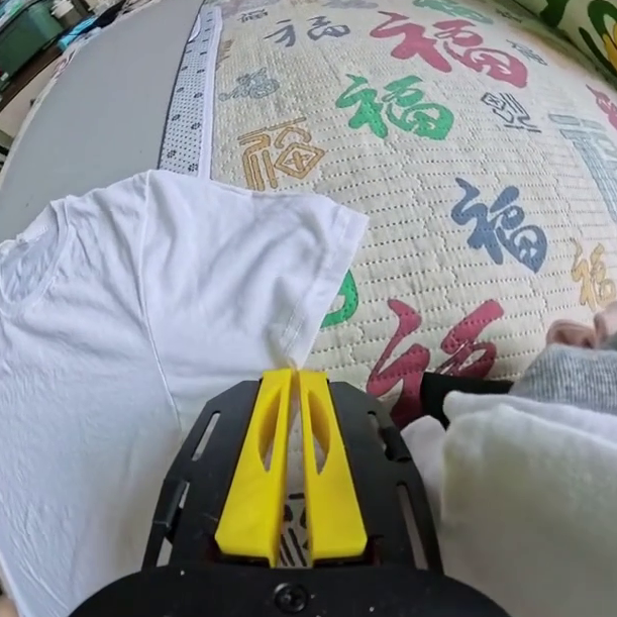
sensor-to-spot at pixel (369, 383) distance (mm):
221
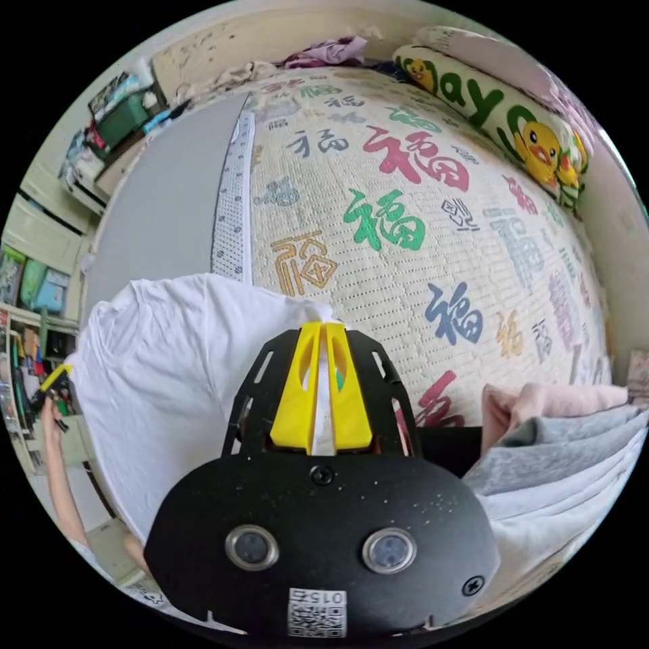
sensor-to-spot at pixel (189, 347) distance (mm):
235
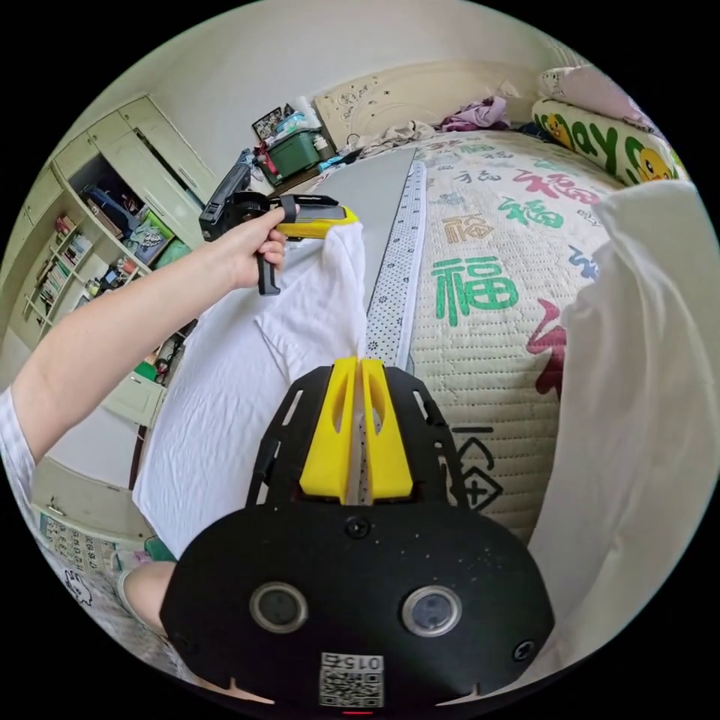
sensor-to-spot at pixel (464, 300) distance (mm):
235
